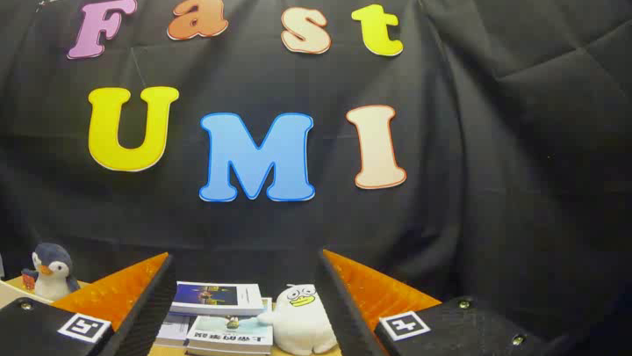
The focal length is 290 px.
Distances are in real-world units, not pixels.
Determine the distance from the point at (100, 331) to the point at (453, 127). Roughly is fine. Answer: about 1.00 m
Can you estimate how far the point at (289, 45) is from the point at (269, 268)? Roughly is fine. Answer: about 0.86 m
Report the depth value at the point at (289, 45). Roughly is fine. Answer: about 0.91 m
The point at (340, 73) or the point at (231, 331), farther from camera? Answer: the point at (340, 73)
